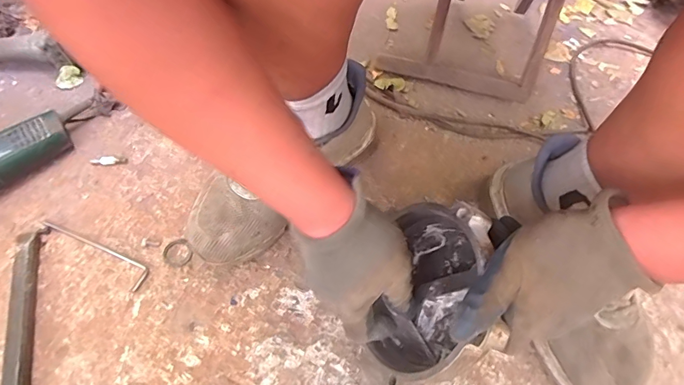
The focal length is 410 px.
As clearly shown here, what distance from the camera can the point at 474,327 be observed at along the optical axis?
30.4 centimetres

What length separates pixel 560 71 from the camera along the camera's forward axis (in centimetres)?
71.9

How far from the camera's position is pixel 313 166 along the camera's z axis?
29.4cm

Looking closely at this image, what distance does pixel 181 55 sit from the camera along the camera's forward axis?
0.227 meters

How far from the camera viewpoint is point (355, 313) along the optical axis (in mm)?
341

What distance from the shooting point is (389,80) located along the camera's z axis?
671mm

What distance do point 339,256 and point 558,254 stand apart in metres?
0.157

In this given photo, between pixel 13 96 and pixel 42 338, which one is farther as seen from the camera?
pixel 13 96

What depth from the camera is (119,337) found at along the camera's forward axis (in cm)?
47.3

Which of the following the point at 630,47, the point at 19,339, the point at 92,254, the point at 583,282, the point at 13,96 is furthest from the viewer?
the point at 630,47

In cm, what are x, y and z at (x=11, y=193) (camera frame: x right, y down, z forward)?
(-45.8, 0.2, 56.5)

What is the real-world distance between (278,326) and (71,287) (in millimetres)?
261

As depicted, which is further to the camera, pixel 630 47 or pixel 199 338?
pixel 630 47

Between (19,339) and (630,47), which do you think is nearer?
(19,339)

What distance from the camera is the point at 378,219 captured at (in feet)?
1.065

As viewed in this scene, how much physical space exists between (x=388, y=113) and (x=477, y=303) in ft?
1.357

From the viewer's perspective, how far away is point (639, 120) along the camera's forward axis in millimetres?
302

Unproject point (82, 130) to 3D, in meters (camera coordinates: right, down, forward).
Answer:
(-0.397, -0.095, 0.625)

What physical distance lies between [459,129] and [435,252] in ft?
0.906

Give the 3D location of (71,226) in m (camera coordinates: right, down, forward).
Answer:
(-0.362, 0.046, 0.546)

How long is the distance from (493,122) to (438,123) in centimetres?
9.1

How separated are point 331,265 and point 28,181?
0.510 meters

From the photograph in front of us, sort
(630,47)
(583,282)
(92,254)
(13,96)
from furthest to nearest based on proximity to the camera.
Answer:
1. (630,47)
2. (13,96)
3. (92,254)
4. (583,282)
